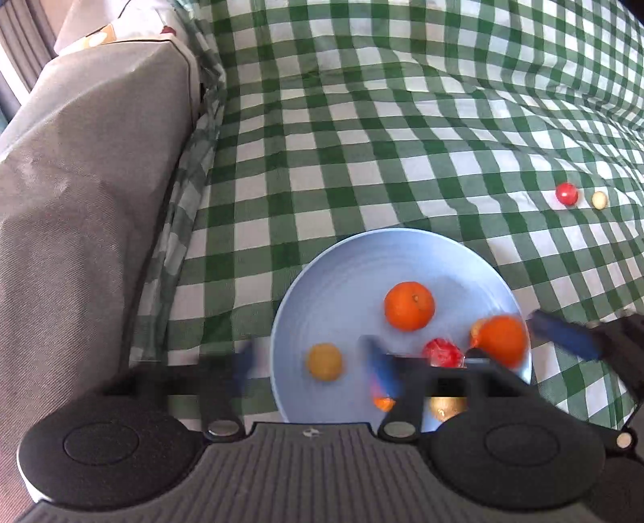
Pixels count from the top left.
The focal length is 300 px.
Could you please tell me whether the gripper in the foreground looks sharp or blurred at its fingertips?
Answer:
Blurred
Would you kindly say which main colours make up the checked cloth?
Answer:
Green and white
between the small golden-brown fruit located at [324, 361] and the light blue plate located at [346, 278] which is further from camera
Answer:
The light blue plate
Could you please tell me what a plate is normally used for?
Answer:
It is normally used for holding or serving food.
